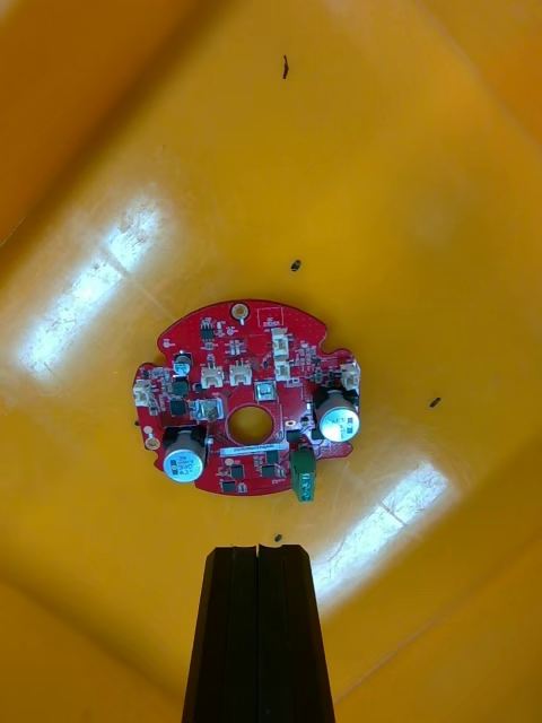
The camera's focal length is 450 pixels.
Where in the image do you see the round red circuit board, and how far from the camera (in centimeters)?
(246, 397), 18.0 cm
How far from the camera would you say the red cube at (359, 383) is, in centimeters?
I don't see the red cube anywhere in the frame.
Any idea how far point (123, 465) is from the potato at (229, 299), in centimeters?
I don't see any potato in this image.
